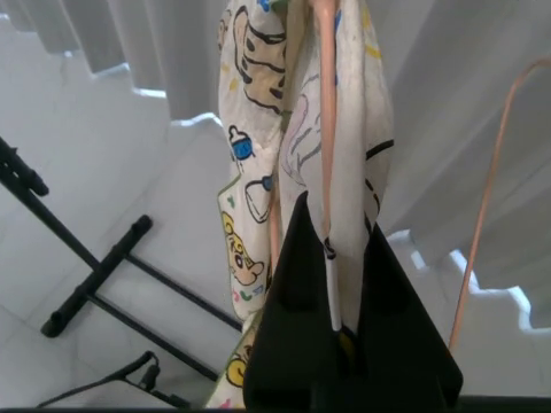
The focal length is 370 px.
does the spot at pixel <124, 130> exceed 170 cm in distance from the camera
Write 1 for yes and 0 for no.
0
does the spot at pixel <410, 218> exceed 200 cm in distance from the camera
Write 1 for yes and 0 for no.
0
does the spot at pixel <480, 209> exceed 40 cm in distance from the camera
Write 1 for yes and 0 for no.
1
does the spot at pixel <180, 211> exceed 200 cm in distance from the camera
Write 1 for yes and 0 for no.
0
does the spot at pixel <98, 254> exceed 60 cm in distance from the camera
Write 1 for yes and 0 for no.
1
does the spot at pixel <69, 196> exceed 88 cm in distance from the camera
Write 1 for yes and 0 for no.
1
